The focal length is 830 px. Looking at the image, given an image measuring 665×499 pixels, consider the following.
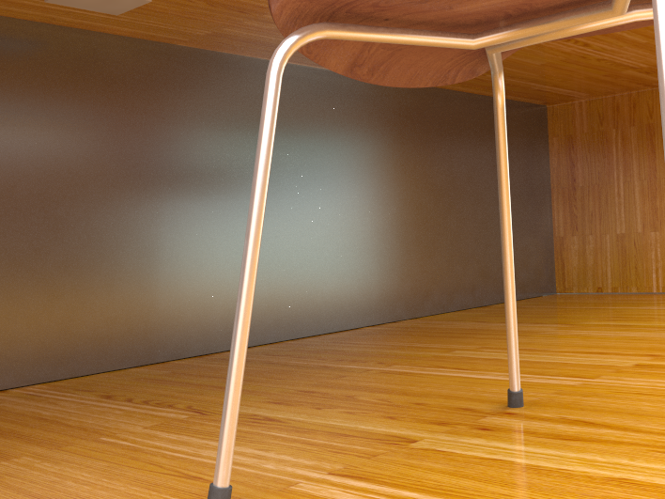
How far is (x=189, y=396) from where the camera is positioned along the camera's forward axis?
43.7 inches

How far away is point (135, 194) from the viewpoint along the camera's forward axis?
144cm

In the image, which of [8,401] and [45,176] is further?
[45,176]

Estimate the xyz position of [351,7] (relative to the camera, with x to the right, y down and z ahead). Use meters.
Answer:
(0.01, -0.18, 0.62)

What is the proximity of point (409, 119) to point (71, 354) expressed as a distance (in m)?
0.99

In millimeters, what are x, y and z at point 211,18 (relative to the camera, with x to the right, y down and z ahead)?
(-191, -368, 1352)

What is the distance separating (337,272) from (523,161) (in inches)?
32.4

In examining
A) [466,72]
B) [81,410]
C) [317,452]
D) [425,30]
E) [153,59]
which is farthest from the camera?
[153,59]

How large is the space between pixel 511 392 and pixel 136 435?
0.40m

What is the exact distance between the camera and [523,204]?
2.33m

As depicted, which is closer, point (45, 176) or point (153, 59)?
point (45, 176)

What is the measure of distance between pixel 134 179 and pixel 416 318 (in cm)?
81

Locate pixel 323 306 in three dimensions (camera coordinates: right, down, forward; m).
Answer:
(-0.02, 0.12, 1.75)

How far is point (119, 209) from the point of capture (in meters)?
1.42

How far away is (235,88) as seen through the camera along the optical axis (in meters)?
1.60

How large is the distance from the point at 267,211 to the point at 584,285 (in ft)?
3.74

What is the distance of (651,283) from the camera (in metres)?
2.24

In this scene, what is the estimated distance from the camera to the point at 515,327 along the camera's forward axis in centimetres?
88

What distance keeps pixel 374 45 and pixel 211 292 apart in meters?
0.92

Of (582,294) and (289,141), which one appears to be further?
(582,294)

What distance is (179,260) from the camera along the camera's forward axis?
1.50 m

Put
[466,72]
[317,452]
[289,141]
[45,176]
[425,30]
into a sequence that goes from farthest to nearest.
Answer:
[289,141] → [45,176] → [466,72] → [317,452] → [425,30]

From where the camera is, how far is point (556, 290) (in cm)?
244
